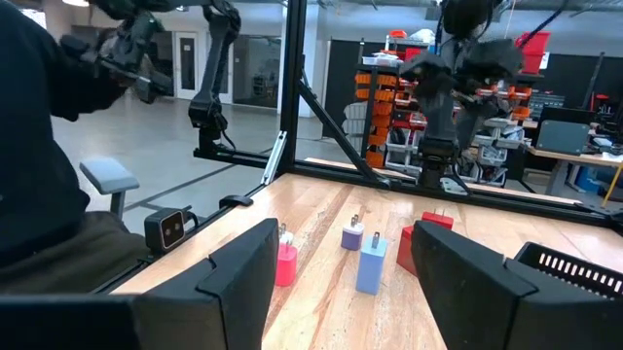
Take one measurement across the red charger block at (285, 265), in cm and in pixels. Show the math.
Physical span ≈ 4.9 cm
Edges: (284, 285), (288, 245)
Span in the image = sqrt((288 - 284)^2 + (285 - 245)^2) = 40 px
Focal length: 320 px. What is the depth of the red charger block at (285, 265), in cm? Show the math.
Distance = focal length * physical span / span in the image = 320 * 4.9 / 40 = 39.2 cm
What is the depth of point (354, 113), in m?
2.559
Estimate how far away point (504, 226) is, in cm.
61.7
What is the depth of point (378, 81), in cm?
235.6
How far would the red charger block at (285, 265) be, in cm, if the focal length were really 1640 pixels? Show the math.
Distance = focal length * physical span / span in the image = 1640 * 4.9 / 40 = 200.9 cm
